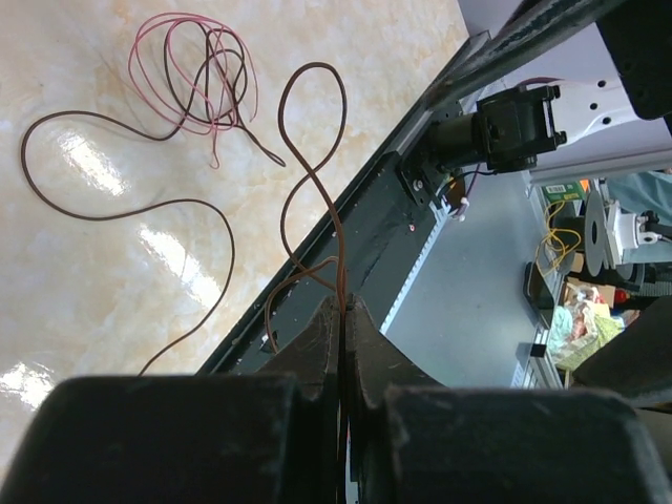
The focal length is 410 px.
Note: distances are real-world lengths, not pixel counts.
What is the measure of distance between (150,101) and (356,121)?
0.712 ft

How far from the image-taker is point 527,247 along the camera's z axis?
2.601ft

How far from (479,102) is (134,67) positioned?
356mm

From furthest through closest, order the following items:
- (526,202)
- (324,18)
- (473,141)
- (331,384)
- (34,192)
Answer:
1. (526,202)
2. (473,141)
3. (324,18)
4. (34,192)
5. (331,384)

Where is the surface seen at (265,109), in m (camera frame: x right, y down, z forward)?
(-0.063, -0.118, 0.339)

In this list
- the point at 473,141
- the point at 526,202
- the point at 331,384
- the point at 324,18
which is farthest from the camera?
the point at 526,202

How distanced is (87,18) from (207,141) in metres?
0.097

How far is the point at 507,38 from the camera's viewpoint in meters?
0.092

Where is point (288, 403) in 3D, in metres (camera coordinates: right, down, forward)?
(-0.005, 0.013, 0.035)

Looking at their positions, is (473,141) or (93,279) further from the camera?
(473,141)

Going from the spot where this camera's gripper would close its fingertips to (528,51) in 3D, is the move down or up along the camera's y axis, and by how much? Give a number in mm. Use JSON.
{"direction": "up", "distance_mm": 64}

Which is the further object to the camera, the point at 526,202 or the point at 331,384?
the point at 526,202

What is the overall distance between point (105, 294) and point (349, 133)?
273mm

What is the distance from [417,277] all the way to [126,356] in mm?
332

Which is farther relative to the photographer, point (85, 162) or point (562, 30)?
point (85, 162)

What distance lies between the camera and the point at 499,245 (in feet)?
2.263

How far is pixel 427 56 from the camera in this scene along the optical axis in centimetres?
54.6

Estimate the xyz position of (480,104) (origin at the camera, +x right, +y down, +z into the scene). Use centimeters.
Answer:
(15.6, -16.7, 45.9)

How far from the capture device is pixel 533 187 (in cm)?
83.9

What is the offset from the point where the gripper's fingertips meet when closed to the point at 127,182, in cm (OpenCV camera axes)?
(-13.5, -6.3, 10.7)

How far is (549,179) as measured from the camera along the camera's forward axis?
0.815 meters

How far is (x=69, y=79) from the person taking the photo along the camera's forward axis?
0.234 m

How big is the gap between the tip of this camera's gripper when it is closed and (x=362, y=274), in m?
0.270

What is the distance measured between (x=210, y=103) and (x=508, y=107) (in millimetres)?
304

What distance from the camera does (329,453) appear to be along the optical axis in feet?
0.188

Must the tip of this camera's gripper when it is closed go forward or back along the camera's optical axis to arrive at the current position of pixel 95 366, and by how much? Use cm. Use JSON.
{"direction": "forward", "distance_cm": 8.9}

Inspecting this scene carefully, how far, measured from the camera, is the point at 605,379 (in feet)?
0.352
